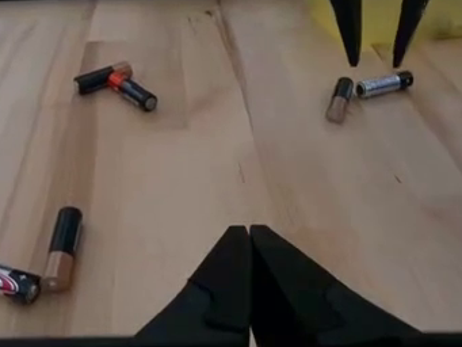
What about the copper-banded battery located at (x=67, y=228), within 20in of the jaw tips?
yes
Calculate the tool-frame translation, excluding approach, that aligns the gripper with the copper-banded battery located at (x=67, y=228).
left: 3.7in and down: 2.3in
